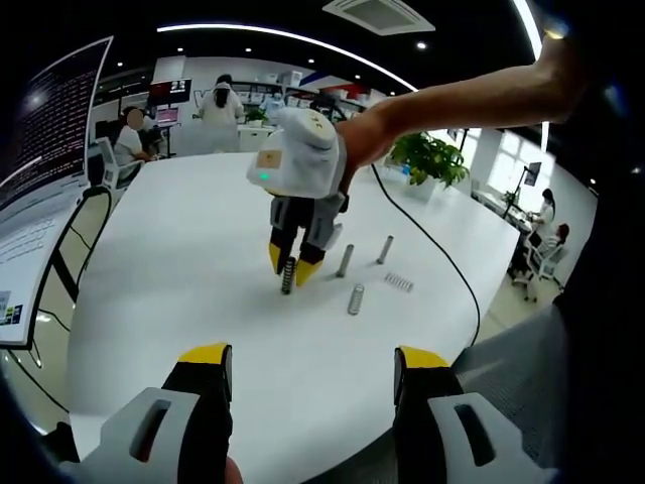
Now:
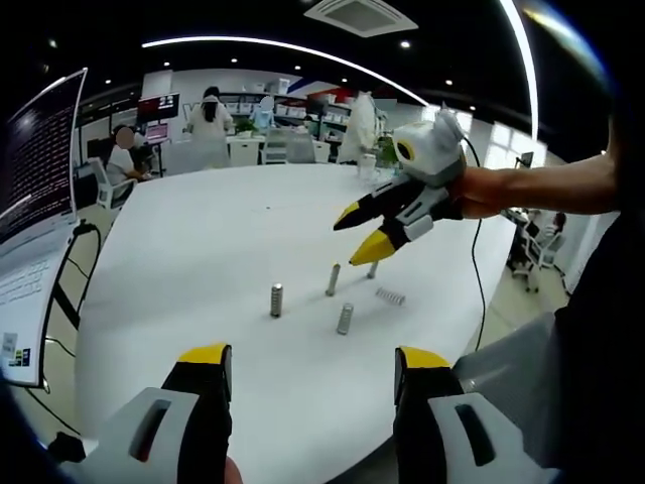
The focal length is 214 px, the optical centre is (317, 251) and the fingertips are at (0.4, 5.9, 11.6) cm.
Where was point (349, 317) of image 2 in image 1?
[360, 297]
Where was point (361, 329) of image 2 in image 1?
[370, 312]
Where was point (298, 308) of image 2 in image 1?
[308, 287]
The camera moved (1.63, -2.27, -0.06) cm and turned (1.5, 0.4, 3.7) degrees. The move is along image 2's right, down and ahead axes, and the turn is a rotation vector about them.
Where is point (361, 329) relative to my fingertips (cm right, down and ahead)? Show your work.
Match in image 1: (370, 312)
Lens distortion: too large to triangulate
Depth ≈ 29.3 cm
Right of the camera ≈ 6.4 cm
Down from the camera ≈ 11.5 cm
From the fingertips = (right, down, depth) - fingertips = (6.4, 11.5, 29.3) - (0.4, 5.9, 11.6) = (6.0, 5.6, 17.7) cm
Would closing now pinch that exact spot? no
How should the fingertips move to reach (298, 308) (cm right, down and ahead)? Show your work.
Match in image 1: (308, 287)
Lens distortion: small
Corrected for the turn = (308, 287) rotated by (-1.5, -0.4, -3.7) degrees = (309, 293)
Disparity in y = 293 - 308 = -15 px
Pixels from centre = 293 - 251 = 42 px
Depth = (focal length · move down - pixels from centre · move ahead) / disparity = (214 · (-2.27) - 42 · (-0.06)) / (-15) = (-485.78 - (-2.52)) / (-15) = -483.26 / (-15) = 32.2 cm
Right of the camera = (x - centre x) · depth / focal length = (298 - 317) · 32.2 / 214 = -2.9 cm
Down from the camera = (y - centre y) · depth / focal length = (308 - 251) · 32.2 / 214 = 8.6 cm
From the fingertips = (right, down, depth) - fingertips = (-2.9, 8.6, 32.2) - (0.4, 5.9, 11.6) = (-3.3, 2.7, 20.6) cm
Would closing now pinch that exact spot? no
